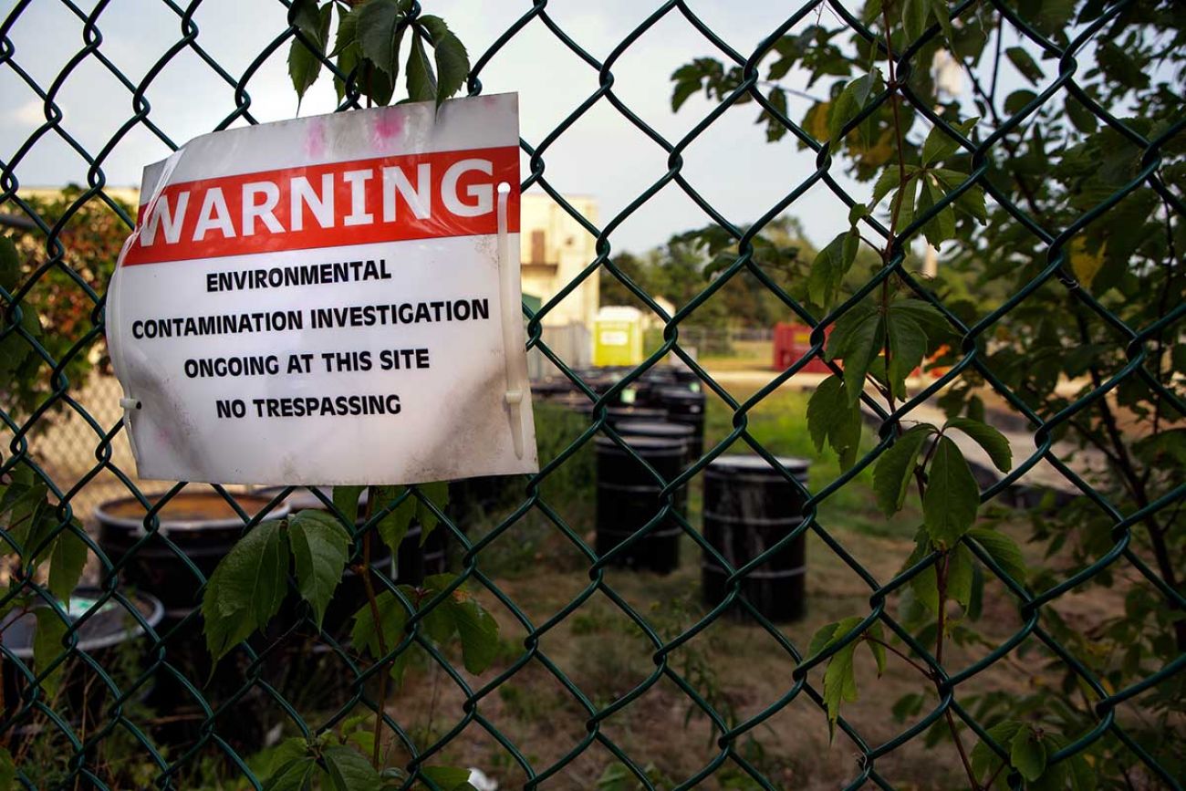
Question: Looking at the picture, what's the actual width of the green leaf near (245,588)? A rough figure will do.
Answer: 7 centimeters.

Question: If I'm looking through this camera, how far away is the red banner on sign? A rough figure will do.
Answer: 109 centimeters.

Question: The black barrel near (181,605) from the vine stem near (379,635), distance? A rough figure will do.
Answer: 193 centimeters.

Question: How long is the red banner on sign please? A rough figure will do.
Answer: 36 centimeters.

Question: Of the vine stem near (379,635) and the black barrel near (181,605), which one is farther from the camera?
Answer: The black barrel.

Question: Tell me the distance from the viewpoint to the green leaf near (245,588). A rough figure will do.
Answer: 105 centimeters.

